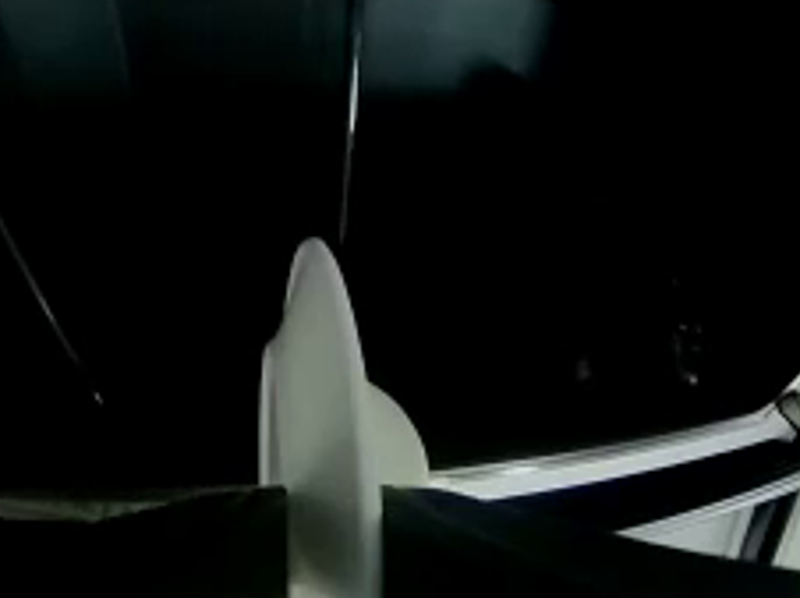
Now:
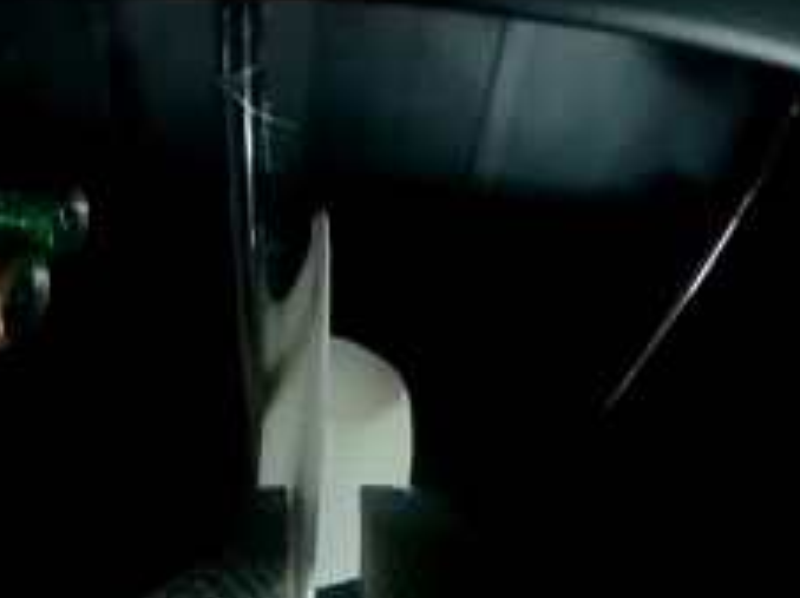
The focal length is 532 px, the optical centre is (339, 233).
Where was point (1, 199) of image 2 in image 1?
out of view
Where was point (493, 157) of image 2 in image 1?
[316, 69]
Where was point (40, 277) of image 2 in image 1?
out of view
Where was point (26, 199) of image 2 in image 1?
out of view
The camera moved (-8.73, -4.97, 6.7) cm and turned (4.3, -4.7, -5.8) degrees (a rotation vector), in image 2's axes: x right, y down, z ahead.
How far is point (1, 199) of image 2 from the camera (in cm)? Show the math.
In image 1: out of view, so can't triangulate
Depth by eye: about 28.9 cm
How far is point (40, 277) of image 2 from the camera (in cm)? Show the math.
In image 1: out of view, so can't triangulate
Depth by eye: about 27.8 cm
